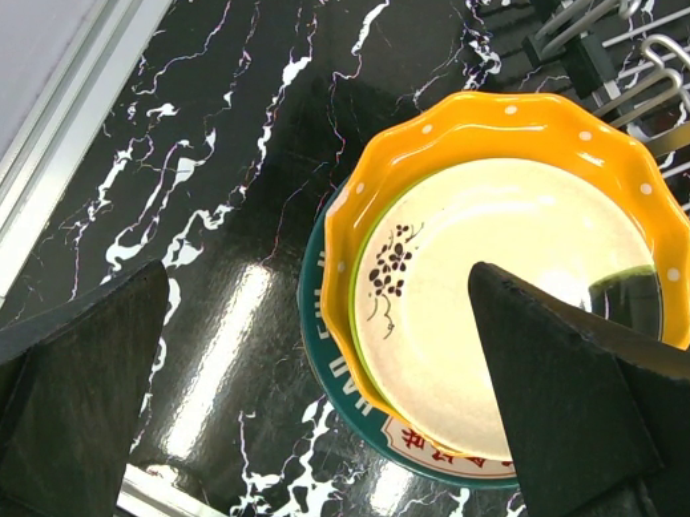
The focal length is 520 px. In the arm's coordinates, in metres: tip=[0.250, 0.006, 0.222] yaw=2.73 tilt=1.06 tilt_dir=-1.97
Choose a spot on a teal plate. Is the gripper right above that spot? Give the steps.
Teal plate: at (387, 435)
Spot straight below the gripper: (328, 293)
Gap right in the picture ≈ 0.032 m
Gap up in the picture ≈ -0.076 m
Picture right, in the arm's axes = (cos(yaw), sin(yaw)) = (cos(2.73), sin(2.73)) = (-0.916, 0.400)
Picture up, in the arm's axes = (-sin(yaw), cos(yaw)) = (-0.400, -0.916)
Move = gap right × picture right + gap up × picture up = 0.032 × (-0.916, 0.400) + (-0.076) × (-0.400, -0.916) = (0.001, 0.082) m
Target = tip + move = (0.250, 0.006) + (0.001, 0.082) = (0.251, 0.088) m
Distance to move = √(0.001² + 0.082²) = 0.082 m
Lined up (within 0.02 m)? 0.082 ≥ 0.02, so no
